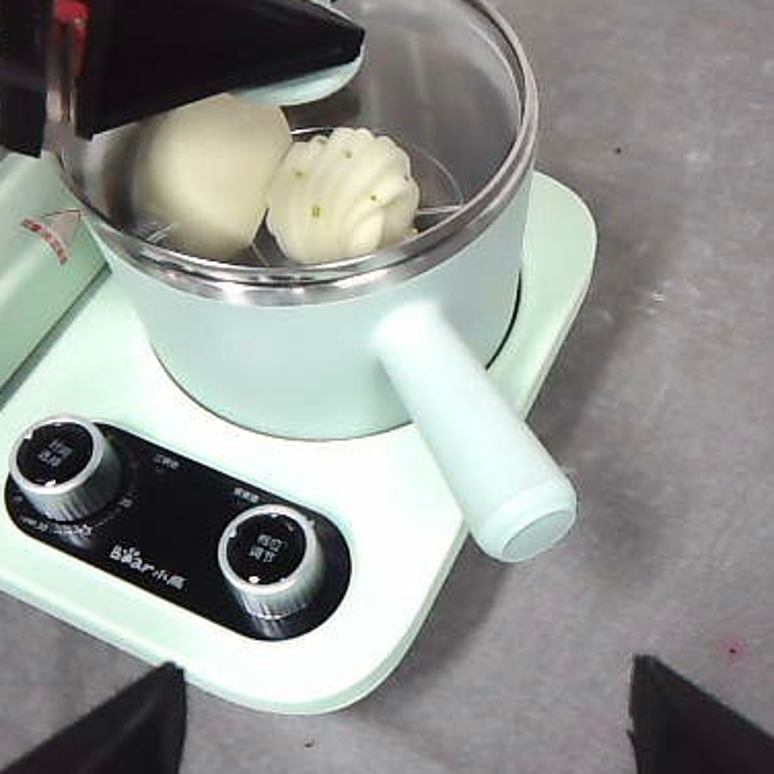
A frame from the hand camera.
If the image is given a quarter turn counterclockwise, would the ridged swirled dome bun near (342, 194) end up above or below the smooth rounded block bun near (208, 167)?
Answer:
above
Held up as a printed transparency and seen from its printed side, which side of the smooth rounded block bun near (208, 167) would the ridged swirled dome bun near (342, 194) be on, left or right?
Answer:
right
